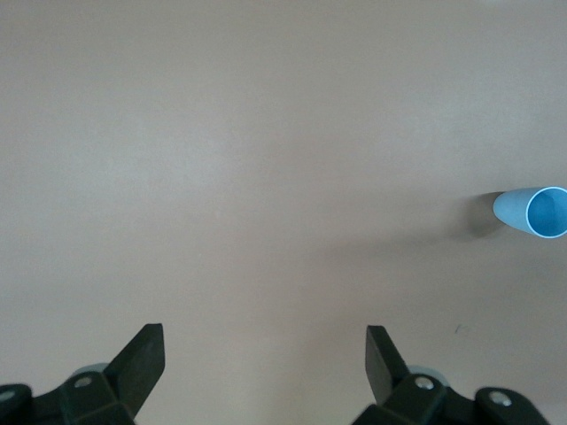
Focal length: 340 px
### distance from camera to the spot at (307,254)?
61.9 centimetres.

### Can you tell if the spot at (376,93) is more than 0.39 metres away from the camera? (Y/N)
Y.

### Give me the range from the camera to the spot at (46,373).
64.2 centimetres.

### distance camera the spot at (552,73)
58.5 centimetres.

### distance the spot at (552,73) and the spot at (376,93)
30.3 centimetres.

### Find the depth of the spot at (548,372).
64.6 centimetres.

